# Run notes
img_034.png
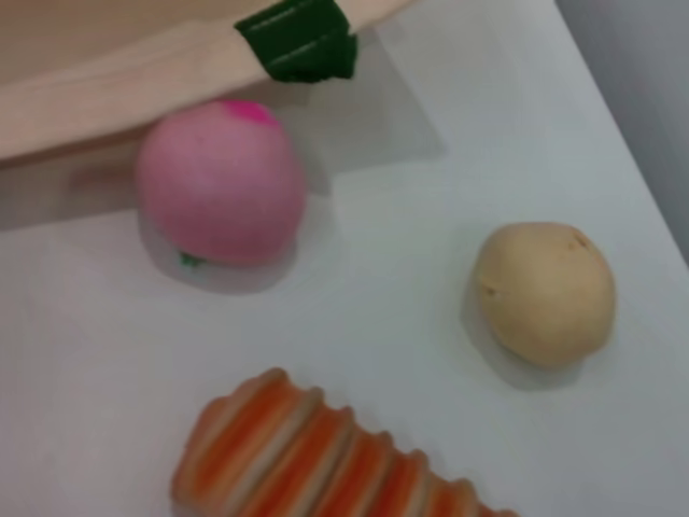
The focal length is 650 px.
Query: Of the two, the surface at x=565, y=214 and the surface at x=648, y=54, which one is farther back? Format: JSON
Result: {"result": "surface at x=648, y=54"}
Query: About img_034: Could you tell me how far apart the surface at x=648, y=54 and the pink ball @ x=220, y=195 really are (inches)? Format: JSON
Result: {"result_in": 12.1}
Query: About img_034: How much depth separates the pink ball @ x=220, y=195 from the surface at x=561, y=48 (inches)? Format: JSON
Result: {"result_in": 6.7}
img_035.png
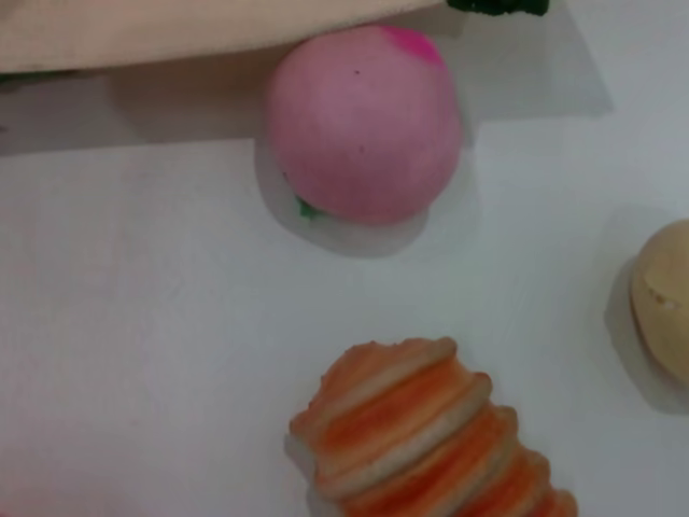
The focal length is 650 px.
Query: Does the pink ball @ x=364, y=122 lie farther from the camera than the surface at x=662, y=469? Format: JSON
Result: {"result": false}
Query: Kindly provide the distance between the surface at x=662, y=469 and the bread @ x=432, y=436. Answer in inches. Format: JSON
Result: {"result_in": 4.4}
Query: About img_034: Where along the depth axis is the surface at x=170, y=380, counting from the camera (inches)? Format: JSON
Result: {"result_in": 9.2}
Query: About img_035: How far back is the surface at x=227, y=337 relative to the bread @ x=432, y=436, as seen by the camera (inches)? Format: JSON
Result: {"result_in": 1.6}
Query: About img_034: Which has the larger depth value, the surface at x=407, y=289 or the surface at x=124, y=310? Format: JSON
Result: {"result": "surface at x=407, y=289"}
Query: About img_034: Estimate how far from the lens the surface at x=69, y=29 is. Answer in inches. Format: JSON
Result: {"result_in": 11.2}
